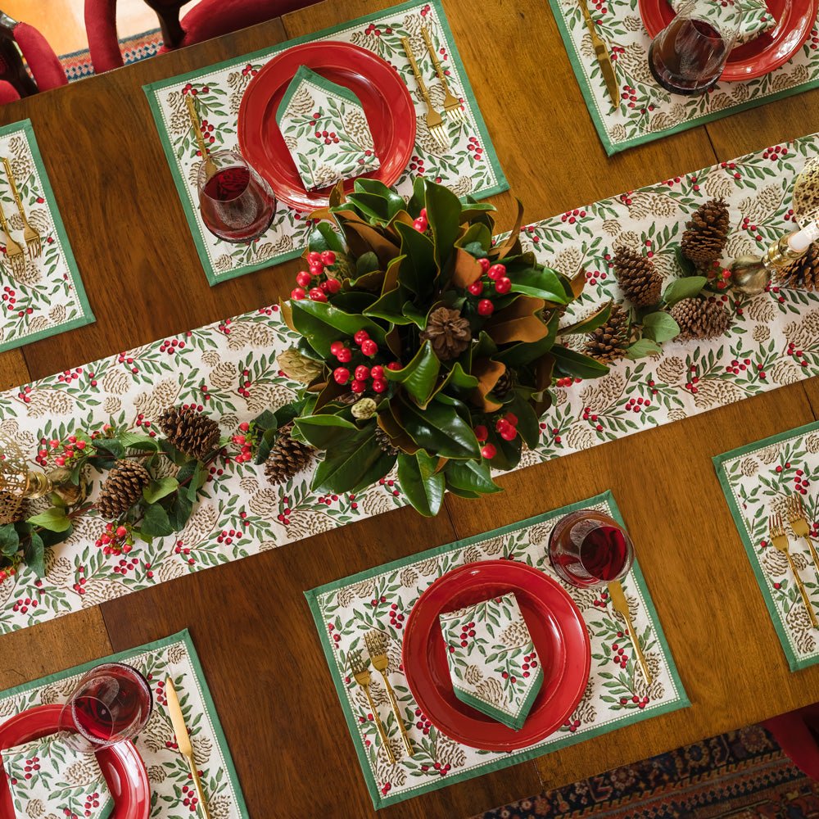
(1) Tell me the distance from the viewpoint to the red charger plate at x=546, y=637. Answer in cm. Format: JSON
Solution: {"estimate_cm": 151.4}
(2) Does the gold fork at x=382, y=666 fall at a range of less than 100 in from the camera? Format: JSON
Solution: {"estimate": true}
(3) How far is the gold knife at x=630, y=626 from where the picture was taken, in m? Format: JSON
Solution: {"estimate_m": 1.509}
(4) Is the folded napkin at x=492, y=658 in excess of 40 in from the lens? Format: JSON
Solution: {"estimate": true}
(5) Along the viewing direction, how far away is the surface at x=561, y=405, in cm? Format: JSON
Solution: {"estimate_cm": 153.8}
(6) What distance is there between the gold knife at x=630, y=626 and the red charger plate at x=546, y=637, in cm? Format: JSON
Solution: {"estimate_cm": 12.3}
